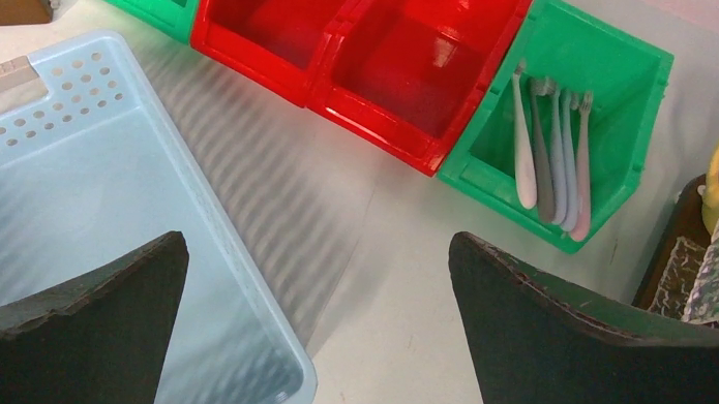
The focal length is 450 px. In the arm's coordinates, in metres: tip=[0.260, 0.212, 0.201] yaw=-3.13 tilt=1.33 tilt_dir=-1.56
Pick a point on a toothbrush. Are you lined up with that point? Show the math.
Toothbrush: pixel (583, 221)
Spot straight below the gripper: (312, 328)
Error right in the image: about 0.190 m
Error up in the image: about 0.067 m
Image right, in the arm's axes = (cos(yaw), sin(yaw)) = (cos(-3.13), sin(-3.13)) = (-1.000, -0.012)
Image up, in the arm's axes = (-sin(yaw), cos(yaw)) = (0.012, -1.000)
Move = error right * image right + error up * image up = 0.190 * (-1.000, -0.012) + 0.067 * (0.012, -1.000) = (-0.189, -0.069) m
New position = tip + move = (0.260, 0.212) + (-0.189, -0.069) = (0.071, 0.143) m
Length of the move = sqrt((-0.189)^2 + (-0.069)^2) = 0.201 m
Lined up (within 0.02 m)? 0.201 >= 0.02, so no
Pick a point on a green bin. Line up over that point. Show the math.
Green bin: pixel (574, 49)
Spot straight below the gripper: (312, 328)
Error right in the image: about 0.228 m
Error up in the image: about 0.232 m
Image right, in the arm's axes = (cos(yaw), sin(yaw)) = (cos(-3.13), sin(-3.13)) = (-1.000, -0.012)
Image up, in the arm's axes = (-sin(yaw), cos(yaw)) = (0.012, -1.000)
Move = error right * image right + error up * image up = 0.228 * (-1.000, -0.012) + 0.232 * (0.012, -1.000) = (-0.225, -0.235) m
New position = tip + move = (0.260, 0.212) + (-0.225, -0.235) = (0.035, -0.023) m
Length of the move = sqrt((-0.225)^2 + (-0.235)^2) = 0.325 m
Lined up before moving (within 0.02 m)? 0.325 >= 0.02, so no
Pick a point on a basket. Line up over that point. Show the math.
Basket: pixel (20, 198)
Spot straight below the gripper: (312, 328)
Error right in the image: about -0.233 m
Error up in the image: about 0.095 m
Image right, in the arm's axes = (cos(yaw), sin(yaw)) = (cos(-3.13), sin(-3.13)) = (-1.000, -0.012)
Image up, in the arm's axes = (-sin(yaw), cos(yaw)) = (0.012, -1.000)
Move = error right * image right + error up * image up = -0.233 * (-1.000, -0.012) + 0.095 * (0.012, -1.000) = (0.234, -0.092) m
New position = tip + move = (0.260, 0.212) + (0.234, -0.092) = (0.494, 0.120) m
Length of the move = sqrt(0.234^2 + (-0.092)^2) = 0.251 m
Lined up before moving (within 0.02 m)? 0.251 >= 0.02, so no
